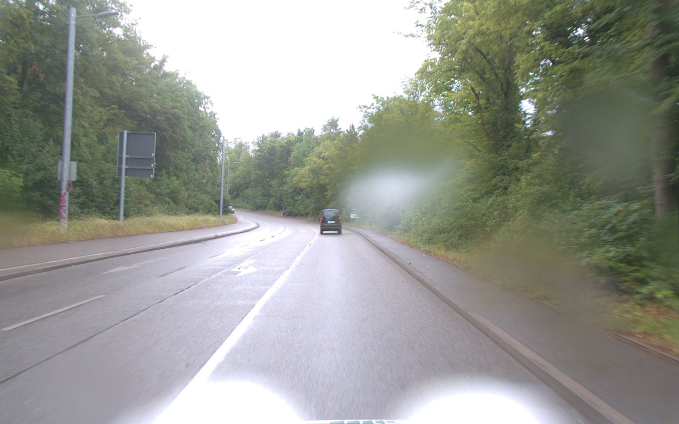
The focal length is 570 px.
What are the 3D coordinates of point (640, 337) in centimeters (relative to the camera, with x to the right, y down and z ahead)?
(332, 139, 642)

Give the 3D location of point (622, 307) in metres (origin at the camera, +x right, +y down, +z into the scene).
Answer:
(3.96, 1.35, 8.16)

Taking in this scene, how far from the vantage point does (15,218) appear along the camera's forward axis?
2137 cm

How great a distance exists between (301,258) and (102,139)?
2488 cm

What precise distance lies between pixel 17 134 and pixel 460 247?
56.9ft

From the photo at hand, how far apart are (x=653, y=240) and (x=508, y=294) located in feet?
7.98

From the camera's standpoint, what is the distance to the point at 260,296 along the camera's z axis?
414 inches

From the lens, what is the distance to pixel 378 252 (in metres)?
22.7

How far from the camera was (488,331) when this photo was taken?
7.25 metres

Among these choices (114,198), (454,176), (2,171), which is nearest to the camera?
(2,171)

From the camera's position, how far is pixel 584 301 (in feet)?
27.3

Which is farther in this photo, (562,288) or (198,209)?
(198,209)

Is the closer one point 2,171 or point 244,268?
point 244,268

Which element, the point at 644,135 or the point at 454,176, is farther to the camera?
the point at 454,176

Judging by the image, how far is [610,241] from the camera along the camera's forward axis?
1018 centimetres

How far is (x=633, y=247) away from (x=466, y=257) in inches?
289

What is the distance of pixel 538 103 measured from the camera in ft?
56.0

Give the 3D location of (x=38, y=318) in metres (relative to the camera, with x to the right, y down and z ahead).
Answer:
(-4.24, 1.46, 7.90)

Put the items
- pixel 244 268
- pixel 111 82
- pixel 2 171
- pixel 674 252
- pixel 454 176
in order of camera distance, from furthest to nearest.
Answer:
1. pixel 111 82
2. pixel 454 176
3. pixel 2 171
4. pixel 244 268
5. pixel 674 252

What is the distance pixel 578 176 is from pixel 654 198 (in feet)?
20.4

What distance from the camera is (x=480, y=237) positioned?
19.9m

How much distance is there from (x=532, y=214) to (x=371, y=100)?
171 feet

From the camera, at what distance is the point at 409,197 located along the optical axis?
35.0 meters
